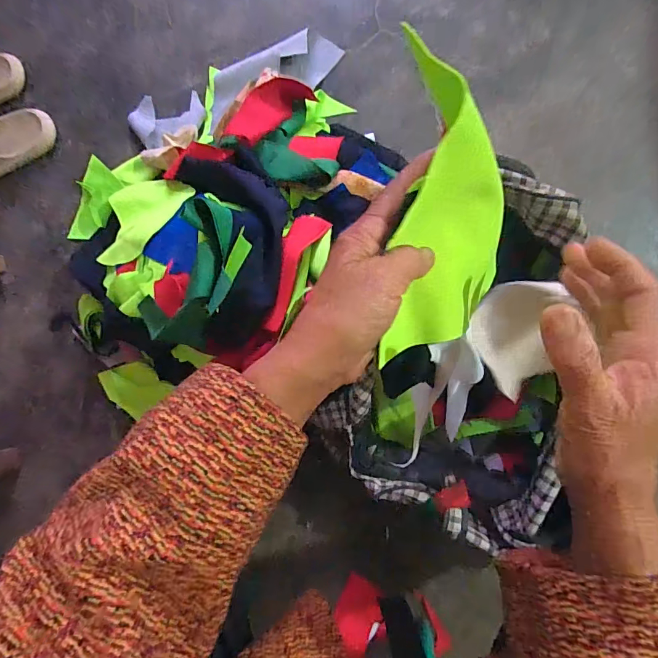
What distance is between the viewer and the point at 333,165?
61.9cm

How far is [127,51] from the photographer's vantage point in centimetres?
76.6

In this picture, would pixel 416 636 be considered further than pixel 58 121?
No

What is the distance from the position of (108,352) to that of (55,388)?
149 millimetres

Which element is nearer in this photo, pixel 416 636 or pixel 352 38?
pixel 416 636

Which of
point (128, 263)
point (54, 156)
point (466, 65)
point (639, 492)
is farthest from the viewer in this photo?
point (54, 156)

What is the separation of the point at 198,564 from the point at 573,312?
0.736 feet

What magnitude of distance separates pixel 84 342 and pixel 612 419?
2.542ft

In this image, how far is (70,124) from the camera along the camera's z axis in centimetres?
77.3

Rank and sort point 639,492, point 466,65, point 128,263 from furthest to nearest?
point 466,65 > point 128,263 > point 639,492

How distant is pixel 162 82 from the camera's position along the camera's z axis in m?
0.76

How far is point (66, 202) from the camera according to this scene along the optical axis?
775 millimetres

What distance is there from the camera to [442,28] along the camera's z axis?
2.308 ft

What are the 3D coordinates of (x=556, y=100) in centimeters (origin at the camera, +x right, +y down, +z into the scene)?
(36.9, -37.1, 68.7)

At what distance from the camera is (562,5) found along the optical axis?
27.39 inches

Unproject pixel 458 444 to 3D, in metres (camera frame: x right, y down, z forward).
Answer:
(0.192, 0.172, 0.628)

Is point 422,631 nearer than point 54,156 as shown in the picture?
Yes

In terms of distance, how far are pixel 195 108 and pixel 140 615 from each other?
77.1 centimetres

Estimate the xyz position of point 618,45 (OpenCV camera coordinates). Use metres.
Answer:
(0.468, -0.459, 0.683)

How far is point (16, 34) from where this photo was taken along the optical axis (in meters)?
0.77

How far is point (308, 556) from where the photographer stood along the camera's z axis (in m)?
0.69

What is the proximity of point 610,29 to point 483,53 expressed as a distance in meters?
0.20

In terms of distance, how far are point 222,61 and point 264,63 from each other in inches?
3.60
